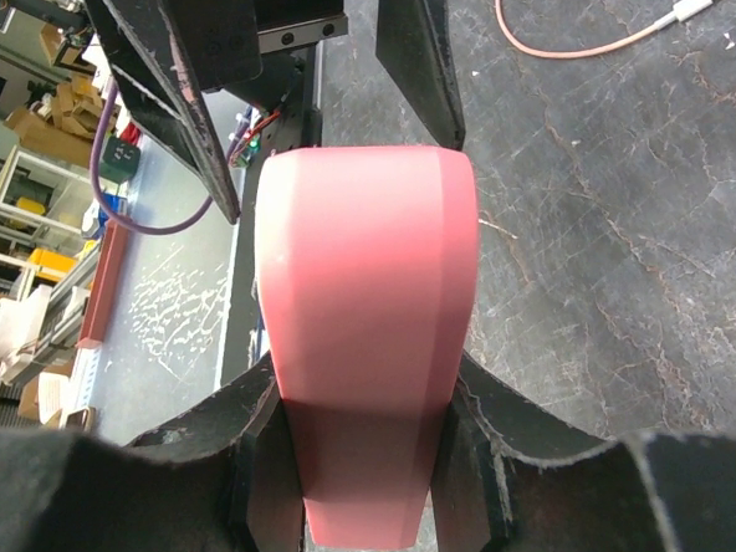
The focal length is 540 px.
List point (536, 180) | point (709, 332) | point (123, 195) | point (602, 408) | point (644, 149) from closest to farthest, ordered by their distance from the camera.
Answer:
1. point (709, 332)
2. point (602, 408)
3. point (644, 149)
4. point (536, 180)
5. point (123, 195)

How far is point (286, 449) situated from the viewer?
9.6cm

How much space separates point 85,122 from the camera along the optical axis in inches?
179.96

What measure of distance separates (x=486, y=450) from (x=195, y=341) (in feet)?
1.61

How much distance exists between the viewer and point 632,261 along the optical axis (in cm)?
23.0

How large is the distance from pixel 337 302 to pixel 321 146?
1.377ft

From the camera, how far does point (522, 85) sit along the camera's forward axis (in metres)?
0.31

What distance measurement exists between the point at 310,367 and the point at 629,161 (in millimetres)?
221

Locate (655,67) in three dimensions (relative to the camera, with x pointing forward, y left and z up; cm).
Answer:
(25.1, -13.7, 9.9)

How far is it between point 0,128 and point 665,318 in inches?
212.56

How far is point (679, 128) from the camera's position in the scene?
23.3 centimetres

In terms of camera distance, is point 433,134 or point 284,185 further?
point 433,134

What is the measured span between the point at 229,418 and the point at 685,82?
25.0 centimetres

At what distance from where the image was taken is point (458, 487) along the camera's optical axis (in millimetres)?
87

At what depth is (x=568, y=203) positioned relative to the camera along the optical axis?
264 mm

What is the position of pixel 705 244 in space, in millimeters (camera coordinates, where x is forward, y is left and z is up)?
(210, -134, 13)

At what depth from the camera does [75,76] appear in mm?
4504

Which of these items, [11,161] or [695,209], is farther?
[11,161]

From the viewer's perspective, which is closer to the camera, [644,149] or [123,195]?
[644,149]

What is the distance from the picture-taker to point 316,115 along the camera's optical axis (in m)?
0.49

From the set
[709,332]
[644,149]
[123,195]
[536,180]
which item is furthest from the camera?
[123,195]

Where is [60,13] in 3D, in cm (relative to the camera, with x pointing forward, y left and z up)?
(126.5, 72.7, 62.1)

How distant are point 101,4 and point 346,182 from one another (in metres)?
0.17
